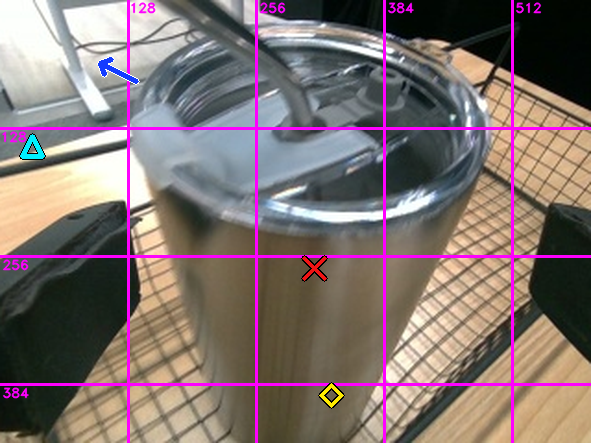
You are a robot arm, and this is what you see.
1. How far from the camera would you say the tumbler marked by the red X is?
8.3cm
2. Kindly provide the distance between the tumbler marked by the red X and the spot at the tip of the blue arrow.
202.5cm
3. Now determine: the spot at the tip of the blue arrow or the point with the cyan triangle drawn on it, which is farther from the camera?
the spot at the tip of the blue arrow
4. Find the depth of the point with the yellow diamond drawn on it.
13.6cm
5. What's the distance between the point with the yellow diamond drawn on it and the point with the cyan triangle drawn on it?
154.2cm
